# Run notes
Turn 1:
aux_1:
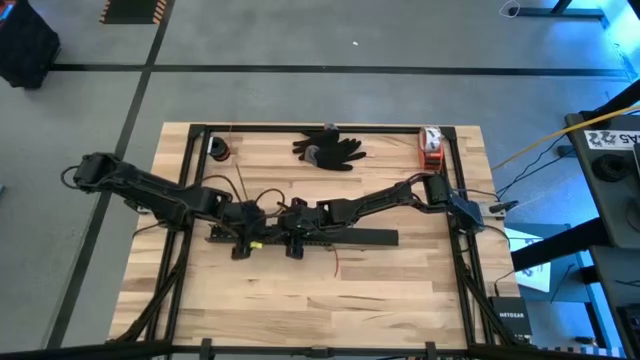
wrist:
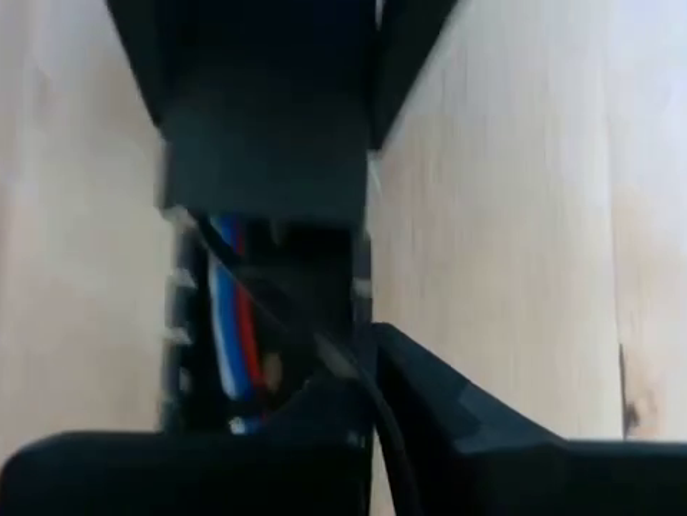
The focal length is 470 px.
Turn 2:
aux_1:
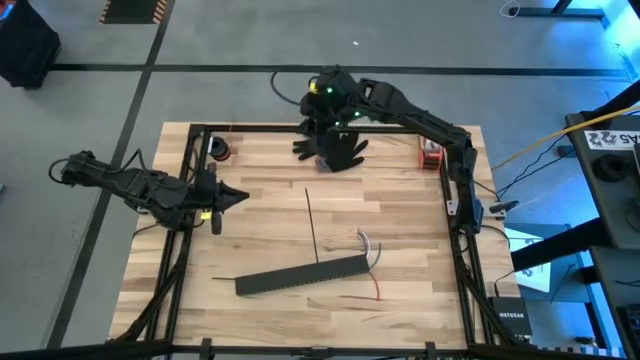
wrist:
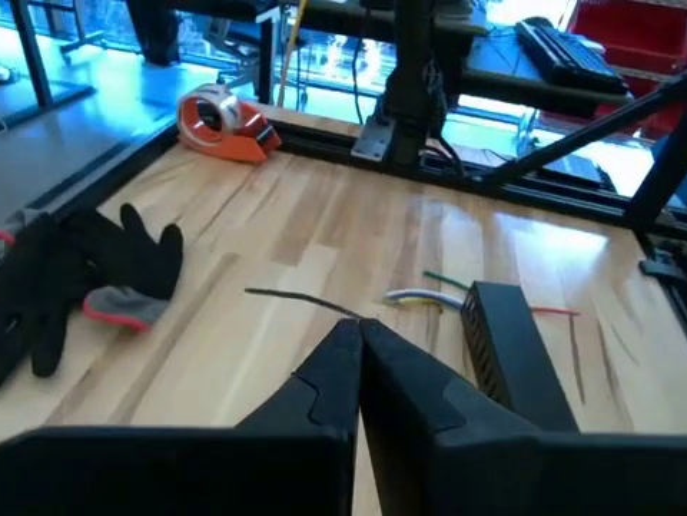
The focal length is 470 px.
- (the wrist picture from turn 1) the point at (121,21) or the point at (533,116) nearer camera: the point at (121,21)
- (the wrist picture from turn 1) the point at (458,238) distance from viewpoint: 7.3 inches
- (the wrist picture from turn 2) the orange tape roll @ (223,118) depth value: 28.5 inches
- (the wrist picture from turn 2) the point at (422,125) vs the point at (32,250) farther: the point at (422,125)
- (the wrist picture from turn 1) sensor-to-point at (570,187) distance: 7.8 inches
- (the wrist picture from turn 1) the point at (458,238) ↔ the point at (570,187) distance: 2.2 inches
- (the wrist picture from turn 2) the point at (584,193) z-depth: 32.1 inches
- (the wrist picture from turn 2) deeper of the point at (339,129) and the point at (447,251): the point at (339,129)
